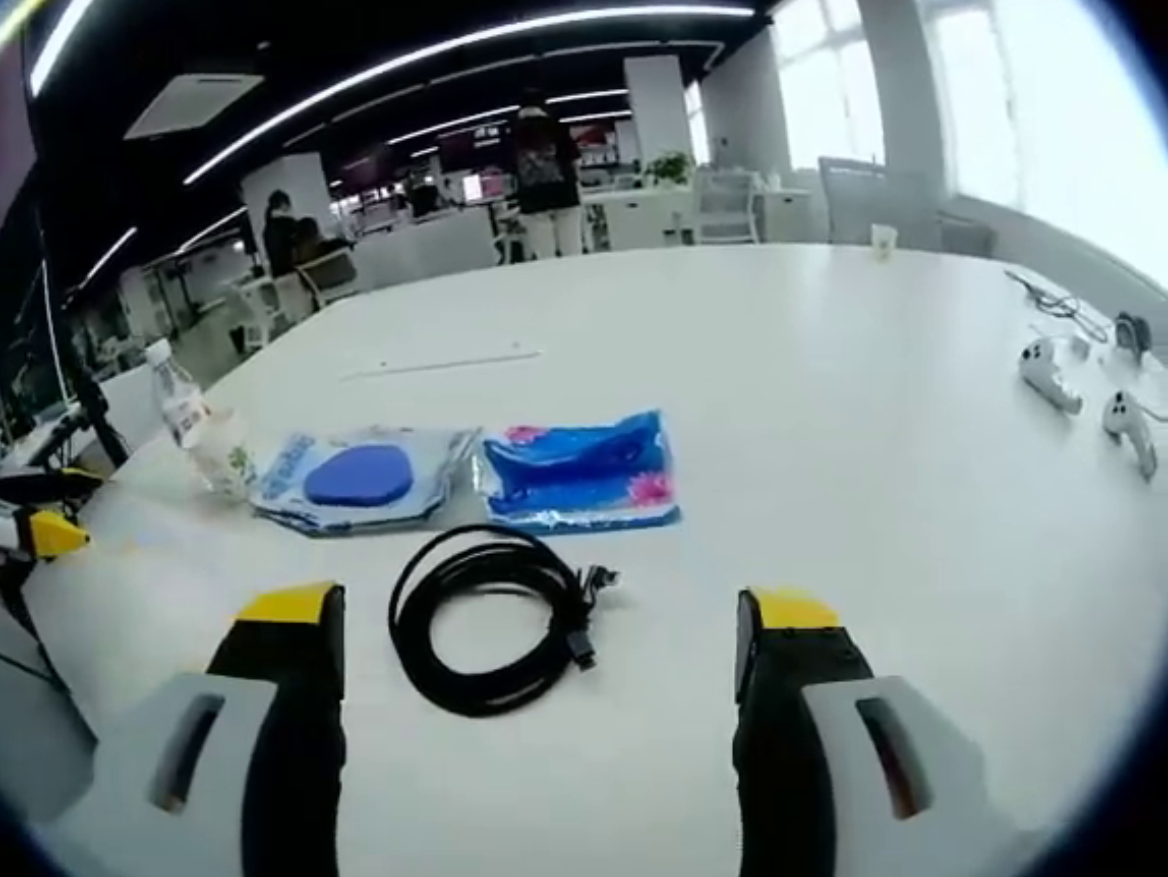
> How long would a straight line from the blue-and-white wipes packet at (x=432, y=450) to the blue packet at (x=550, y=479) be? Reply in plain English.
Close to 11.6 cm.
